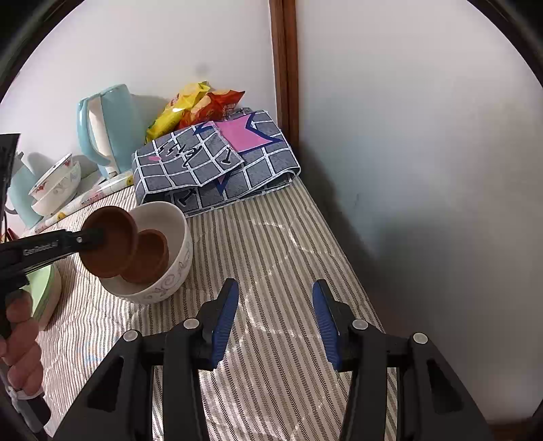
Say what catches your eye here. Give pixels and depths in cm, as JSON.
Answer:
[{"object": "brown wooden post", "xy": [285, 68], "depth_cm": 40.8}]

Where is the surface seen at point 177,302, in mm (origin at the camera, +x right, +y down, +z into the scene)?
(-108, 78, 202)

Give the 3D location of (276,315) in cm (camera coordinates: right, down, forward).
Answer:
(0.0, 8.3, 19.5)

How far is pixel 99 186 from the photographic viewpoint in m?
0.314

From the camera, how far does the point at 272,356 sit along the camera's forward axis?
16.8cm

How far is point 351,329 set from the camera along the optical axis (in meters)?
0.074

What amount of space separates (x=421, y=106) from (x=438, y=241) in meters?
0.166

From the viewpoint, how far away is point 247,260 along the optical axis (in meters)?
0.236

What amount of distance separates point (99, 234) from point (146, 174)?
5.07 inches

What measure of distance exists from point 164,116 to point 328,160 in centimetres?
38.1

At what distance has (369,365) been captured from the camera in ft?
0.178

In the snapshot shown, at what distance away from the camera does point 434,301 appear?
223mm

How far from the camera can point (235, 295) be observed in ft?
0.361

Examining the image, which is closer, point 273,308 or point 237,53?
point 273,308

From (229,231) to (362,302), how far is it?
0.588ft

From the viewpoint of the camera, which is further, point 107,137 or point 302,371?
point 107,137

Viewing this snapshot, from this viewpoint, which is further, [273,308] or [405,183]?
[405,183]

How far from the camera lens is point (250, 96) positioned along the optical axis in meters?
0.477
